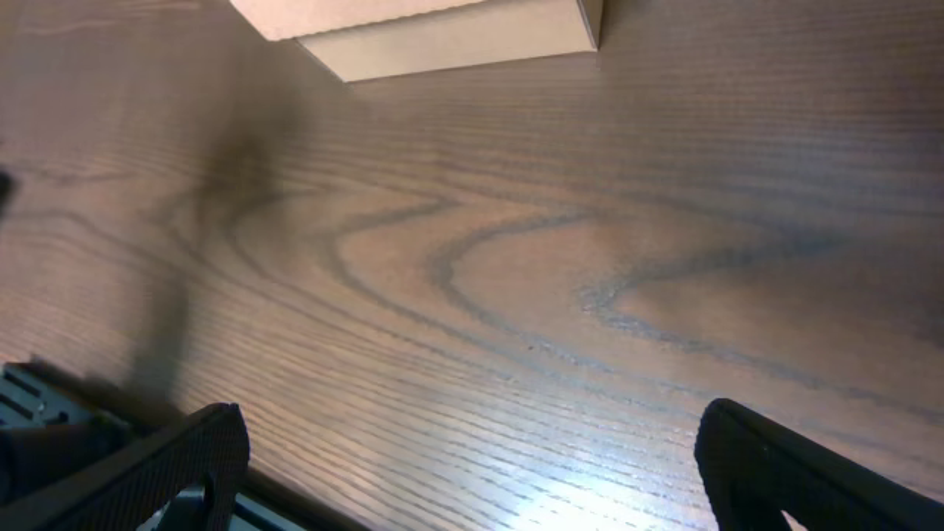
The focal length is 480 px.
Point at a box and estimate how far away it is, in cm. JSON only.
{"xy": [372, 39], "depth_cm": 28.9}
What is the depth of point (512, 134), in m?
0.290
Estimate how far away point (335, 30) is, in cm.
28.6
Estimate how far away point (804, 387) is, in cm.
20.2
